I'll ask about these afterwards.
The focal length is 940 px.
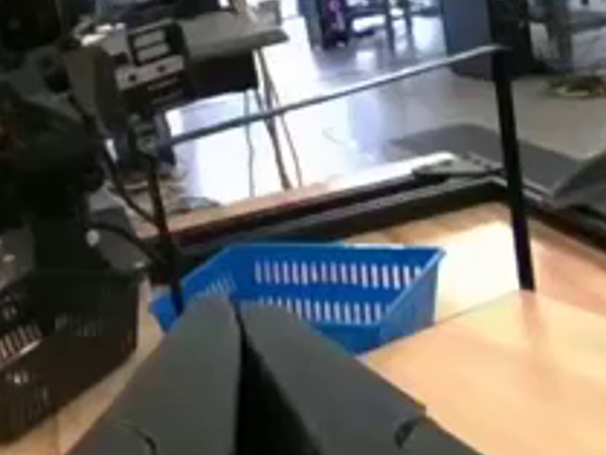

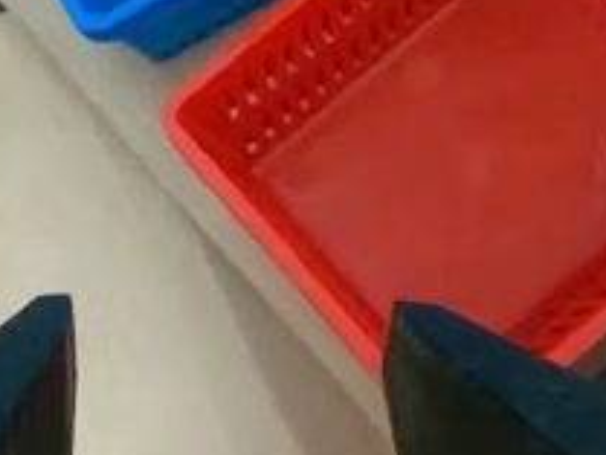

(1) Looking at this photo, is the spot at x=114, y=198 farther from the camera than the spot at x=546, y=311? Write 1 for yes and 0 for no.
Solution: 1
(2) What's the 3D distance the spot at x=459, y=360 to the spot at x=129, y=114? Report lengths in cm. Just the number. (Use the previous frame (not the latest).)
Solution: 25.8
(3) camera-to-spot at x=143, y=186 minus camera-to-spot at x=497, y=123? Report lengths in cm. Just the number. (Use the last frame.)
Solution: 5.9
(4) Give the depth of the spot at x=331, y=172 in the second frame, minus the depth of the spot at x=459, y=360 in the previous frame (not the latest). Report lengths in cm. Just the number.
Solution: -18.7
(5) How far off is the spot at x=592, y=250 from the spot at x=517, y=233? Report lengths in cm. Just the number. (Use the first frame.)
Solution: 15.8
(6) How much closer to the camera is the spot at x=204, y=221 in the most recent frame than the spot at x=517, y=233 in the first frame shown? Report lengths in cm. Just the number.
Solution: 24.5
